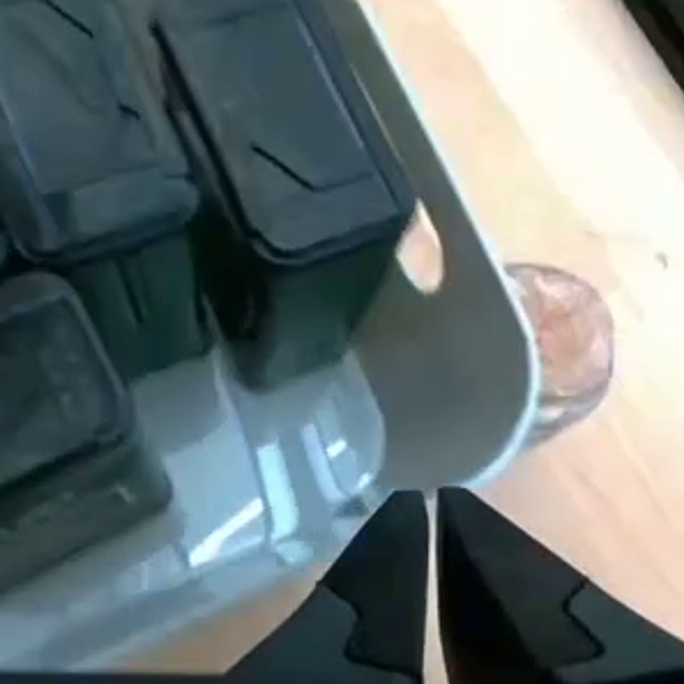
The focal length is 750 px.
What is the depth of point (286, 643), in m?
0.063
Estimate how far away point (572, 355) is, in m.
0.156
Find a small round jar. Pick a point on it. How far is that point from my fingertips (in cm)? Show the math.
Where the fingertips would meet: pixel (427, 516), depth ≈ 10.9 cm
Small round jar: pixel (558, 342), depth ≈ 15.6 cm
Forward = object depth - fingertip depth = 15.6 - 10.9 = 4.7 cm
Right of the fingertips ≈ 3.2 cm
Down from the fingertips ≈ -2.8 cm
Straight-line distance = √(forward² + right² + down²) = √(4.7² + 3.2² + (-2.8)²) = 6.3 cm
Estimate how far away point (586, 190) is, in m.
0.239
